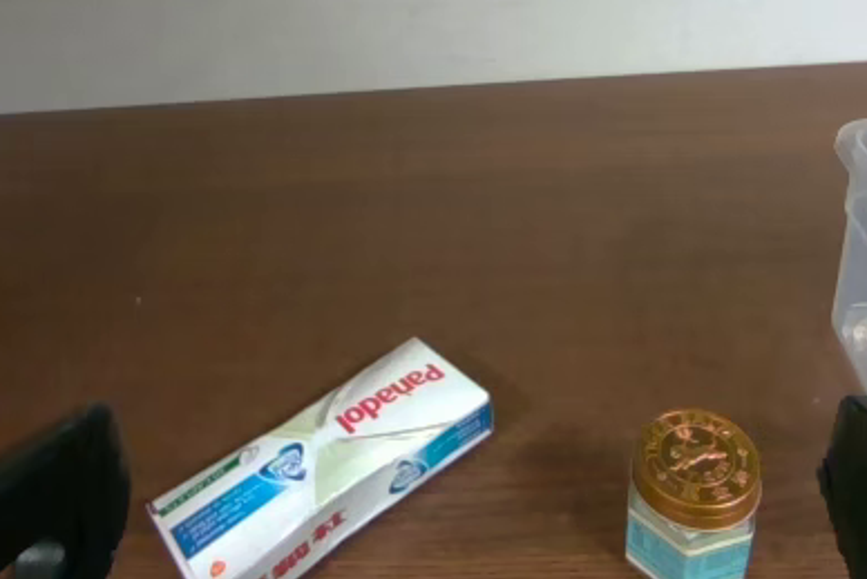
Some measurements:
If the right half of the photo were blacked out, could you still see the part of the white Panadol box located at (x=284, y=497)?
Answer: yes
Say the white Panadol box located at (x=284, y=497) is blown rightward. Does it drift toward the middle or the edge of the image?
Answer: the middle
